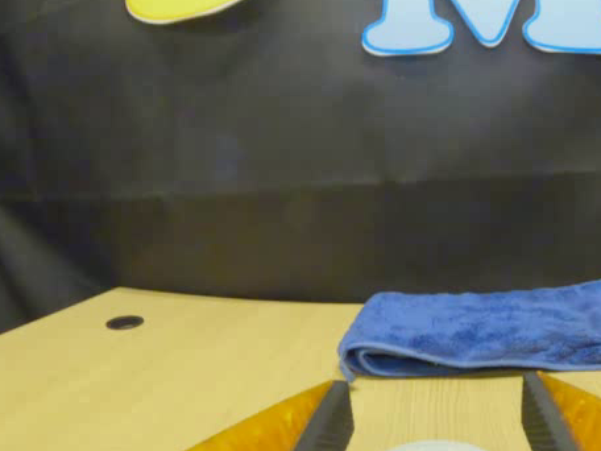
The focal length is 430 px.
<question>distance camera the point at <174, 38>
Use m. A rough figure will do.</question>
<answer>0.61 metres.</answer>
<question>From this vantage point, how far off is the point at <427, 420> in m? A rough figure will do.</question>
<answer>0.30 metres.</answer>
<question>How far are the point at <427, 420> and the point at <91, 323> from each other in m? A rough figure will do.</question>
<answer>0.49 metres.</answer>
